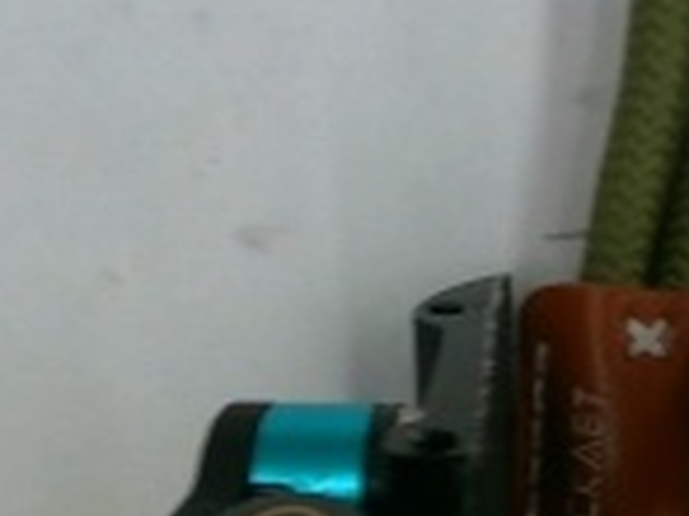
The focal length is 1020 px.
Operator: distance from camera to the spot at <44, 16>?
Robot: ~4.5 inches.
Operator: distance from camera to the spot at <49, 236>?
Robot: ~4.5 inches.
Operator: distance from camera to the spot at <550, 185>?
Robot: ~4.3 inches.
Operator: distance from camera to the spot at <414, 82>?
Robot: ~4.3 inches.
